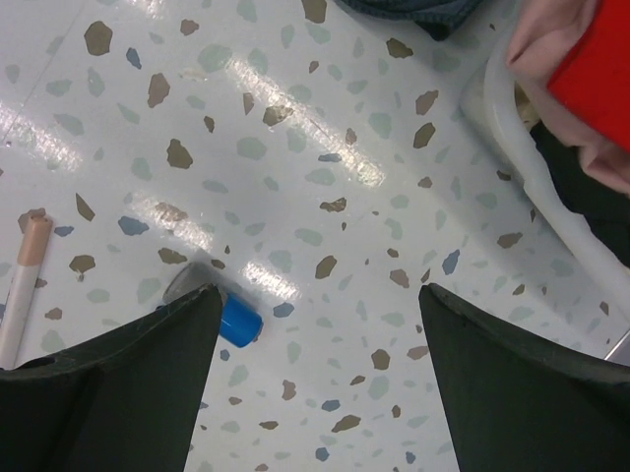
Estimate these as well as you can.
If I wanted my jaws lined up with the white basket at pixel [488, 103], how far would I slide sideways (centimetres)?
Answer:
About 7.6 cm right.
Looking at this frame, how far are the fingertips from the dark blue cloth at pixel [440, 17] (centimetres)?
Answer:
17.2 cm in a straight line.
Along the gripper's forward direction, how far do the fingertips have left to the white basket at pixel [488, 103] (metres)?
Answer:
Looks like 0.077 m.
